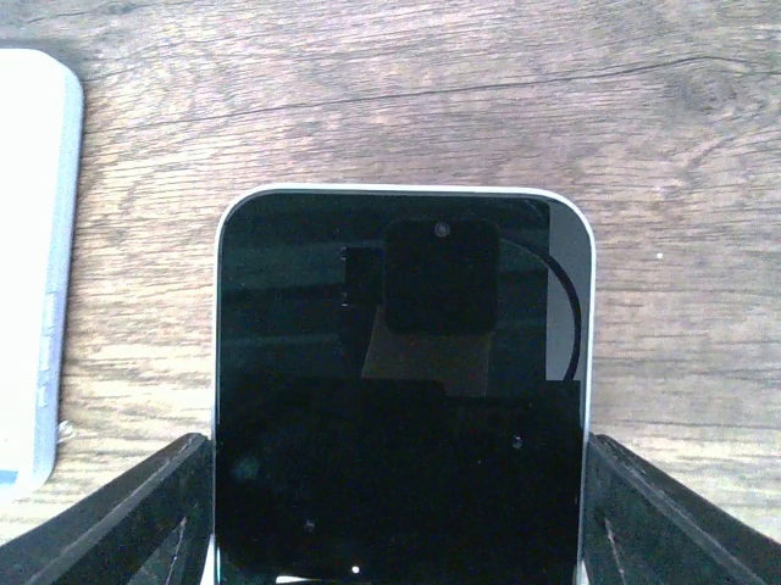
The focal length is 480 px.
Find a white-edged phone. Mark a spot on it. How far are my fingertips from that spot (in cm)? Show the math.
Where the fingertips would meet: pixel (396, 464), depth: about 9.5 cm
White-edged phone: pixel (402, 366), depth: about 8.9 cm
Forward = object depth - fingertip depth = 8.9 - 9.5 = -0.6 cm
Right of the fingertips: about 0.1 cm
Down from the fingertips: about -2.1 cm
Total distance = sqrt(forward^2 + right^2 + down^2) = sqrt((-0.6)^2 + 0.1^2 + (-2.1)^2) = 2.2 cm
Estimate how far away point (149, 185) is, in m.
0.161
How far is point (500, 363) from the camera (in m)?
0.087
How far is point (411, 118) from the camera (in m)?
0.146
